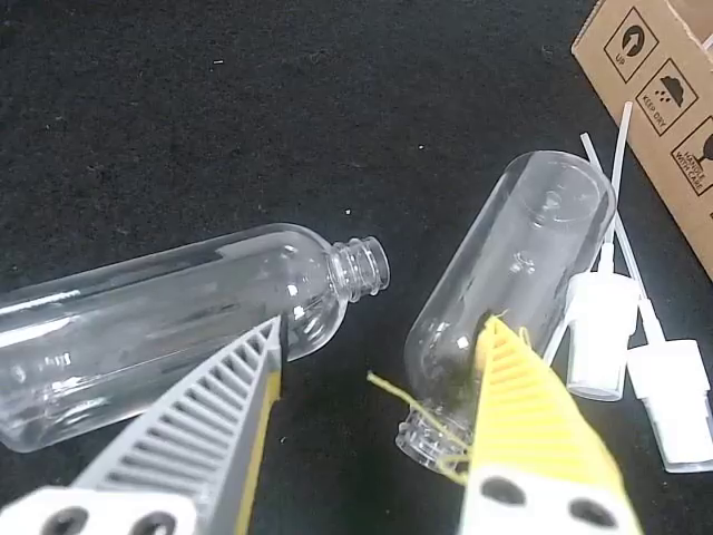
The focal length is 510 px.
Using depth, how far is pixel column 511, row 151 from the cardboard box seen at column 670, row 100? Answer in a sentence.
The distance separating pixel column 511, row 151 and the cardboard box seen at column 670, row 100 is roughly 0.065 meters.
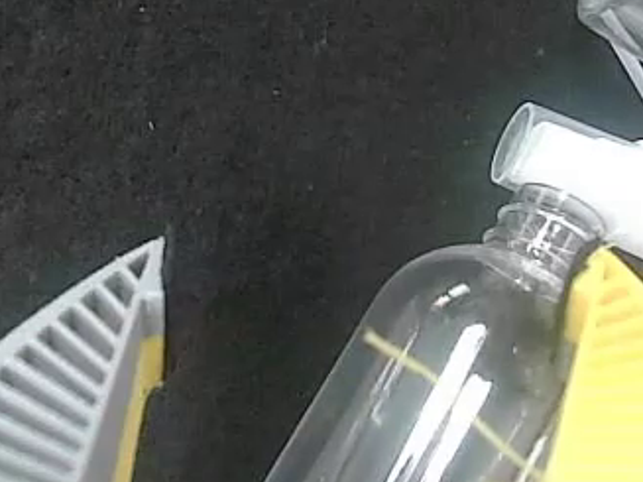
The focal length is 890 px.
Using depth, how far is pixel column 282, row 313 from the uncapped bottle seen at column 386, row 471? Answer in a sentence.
The distance separating pixel column 282, row 313 and the uncapped bottle seen at column 386, row 471 is roughly 0.049 meters.
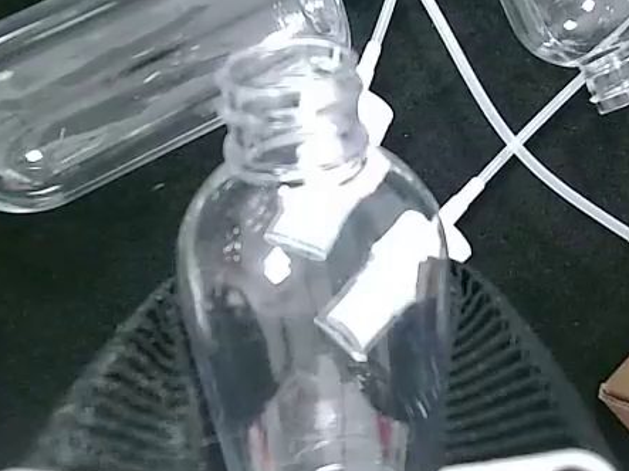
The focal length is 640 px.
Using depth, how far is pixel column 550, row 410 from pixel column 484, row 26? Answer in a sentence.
The distance separating pixel column 550, row 410 and pixel column 484, row 26 is roughly 0.128 meters.
